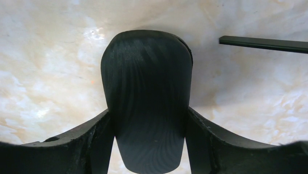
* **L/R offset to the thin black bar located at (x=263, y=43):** Right 6.9 centimetres
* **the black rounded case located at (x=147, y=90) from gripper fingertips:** 4.5 centimetres
